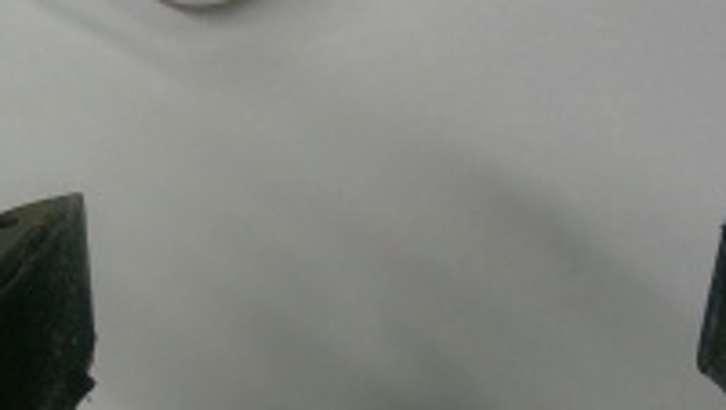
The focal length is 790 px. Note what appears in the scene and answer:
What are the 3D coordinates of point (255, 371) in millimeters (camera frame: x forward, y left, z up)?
(180, 25, -38)

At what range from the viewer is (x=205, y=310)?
186 millimetres

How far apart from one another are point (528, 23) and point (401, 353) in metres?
0.10

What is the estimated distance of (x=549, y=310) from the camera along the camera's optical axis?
0.19 metres

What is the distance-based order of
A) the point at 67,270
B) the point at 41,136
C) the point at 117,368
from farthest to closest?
the point at 41,136 > the point at 117,368 > the point at 67,270

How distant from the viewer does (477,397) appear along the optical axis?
180mm

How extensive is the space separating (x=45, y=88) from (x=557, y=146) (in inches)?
5.32

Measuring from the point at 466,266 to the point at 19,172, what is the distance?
11.5 cm

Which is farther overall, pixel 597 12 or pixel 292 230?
pixel 597 12

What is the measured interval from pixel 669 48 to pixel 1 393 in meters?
0.19

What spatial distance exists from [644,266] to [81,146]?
0.470 ft

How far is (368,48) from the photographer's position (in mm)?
213

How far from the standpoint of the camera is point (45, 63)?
0.21 meters

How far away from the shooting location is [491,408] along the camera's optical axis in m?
0.18

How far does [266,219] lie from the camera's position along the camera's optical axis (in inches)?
7.66

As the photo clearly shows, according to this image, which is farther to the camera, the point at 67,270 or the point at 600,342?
the point at 600,342

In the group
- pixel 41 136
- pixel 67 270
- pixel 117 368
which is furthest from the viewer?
pixel 41 136

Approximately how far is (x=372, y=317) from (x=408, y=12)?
86 mm

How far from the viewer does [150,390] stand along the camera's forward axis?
0.585 feet

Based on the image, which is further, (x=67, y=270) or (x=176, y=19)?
(x=176, y=19)

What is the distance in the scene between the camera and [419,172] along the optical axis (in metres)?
0.20

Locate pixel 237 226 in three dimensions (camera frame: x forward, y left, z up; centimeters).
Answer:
(19.3, 3.1, -0.5)

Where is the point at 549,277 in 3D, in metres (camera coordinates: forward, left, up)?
(0.191, -0.044, -0.017)
